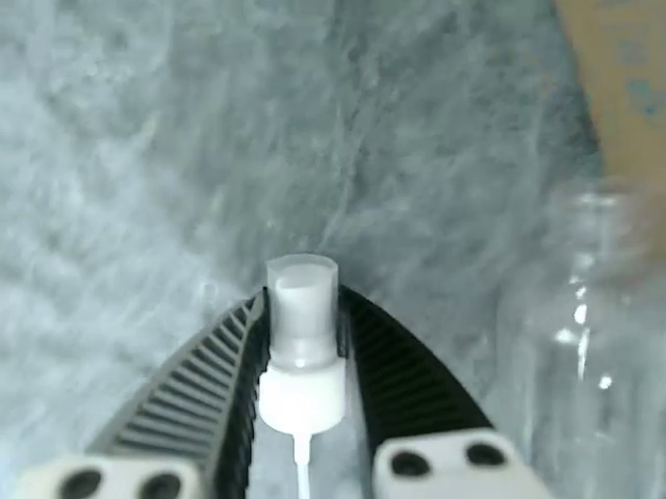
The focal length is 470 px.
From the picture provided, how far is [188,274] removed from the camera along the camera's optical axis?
0.136 m

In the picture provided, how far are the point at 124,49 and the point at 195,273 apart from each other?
61mm

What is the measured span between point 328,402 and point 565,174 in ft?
0.294

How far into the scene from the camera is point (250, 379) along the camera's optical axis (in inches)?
4.11

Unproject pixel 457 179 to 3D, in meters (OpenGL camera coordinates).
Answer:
(0.034, 0.020, -0.128)

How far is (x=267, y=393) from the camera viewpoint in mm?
128

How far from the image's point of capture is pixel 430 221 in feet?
0.432

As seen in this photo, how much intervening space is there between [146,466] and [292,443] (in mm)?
87

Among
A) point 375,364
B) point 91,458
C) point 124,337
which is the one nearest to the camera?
point 91,458

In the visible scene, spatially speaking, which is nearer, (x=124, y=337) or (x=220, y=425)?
(x=220, y=425)

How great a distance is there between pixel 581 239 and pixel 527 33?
57 millimetres

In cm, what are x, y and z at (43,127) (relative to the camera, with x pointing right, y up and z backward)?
(-7.5, 3.3, -12.2)

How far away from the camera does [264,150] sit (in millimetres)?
125

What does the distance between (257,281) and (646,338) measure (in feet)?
0.379

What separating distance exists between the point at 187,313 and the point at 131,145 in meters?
0.050

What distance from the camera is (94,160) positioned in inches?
4.91

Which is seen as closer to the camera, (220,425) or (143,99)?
(220,425)

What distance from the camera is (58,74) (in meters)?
0.118

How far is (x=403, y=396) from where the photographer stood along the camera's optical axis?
0.305 feet

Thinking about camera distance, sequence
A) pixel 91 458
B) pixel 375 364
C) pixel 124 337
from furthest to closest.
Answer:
pixel 124 337 > pixel 375 364 > pixel 91 458

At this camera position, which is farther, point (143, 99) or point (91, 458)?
point (143, 99)

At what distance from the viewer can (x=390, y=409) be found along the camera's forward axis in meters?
0.090

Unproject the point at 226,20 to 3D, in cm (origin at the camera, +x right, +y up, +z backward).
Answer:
(-2.6, 5.7, -11.5)
